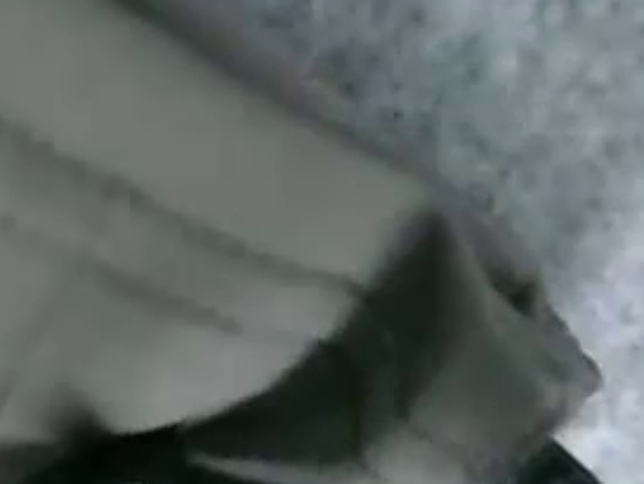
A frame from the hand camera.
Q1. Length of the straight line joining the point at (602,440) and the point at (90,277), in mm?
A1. That's roughly 71mm.

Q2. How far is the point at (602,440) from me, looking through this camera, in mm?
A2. Approximately 143mm.

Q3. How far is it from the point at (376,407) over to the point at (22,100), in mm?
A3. The distance is about 53mm.

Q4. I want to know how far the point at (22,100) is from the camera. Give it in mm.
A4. About 108mm.

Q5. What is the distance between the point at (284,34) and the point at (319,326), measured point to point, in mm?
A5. Best guess: 34mm.

